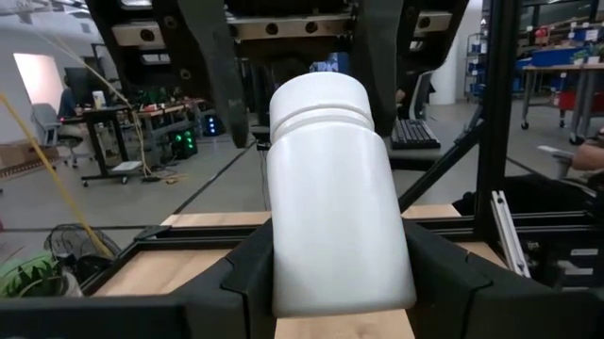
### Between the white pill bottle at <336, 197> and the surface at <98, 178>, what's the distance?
495.0 cm

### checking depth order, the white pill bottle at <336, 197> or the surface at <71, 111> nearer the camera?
The white pill bottle at <336, 197>

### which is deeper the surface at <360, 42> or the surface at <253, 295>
The surface at <360, 42>

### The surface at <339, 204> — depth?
7.5 cm

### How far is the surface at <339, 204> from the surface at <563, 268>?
72.3 cm

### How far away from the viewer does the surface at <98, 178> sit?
414.2 cm

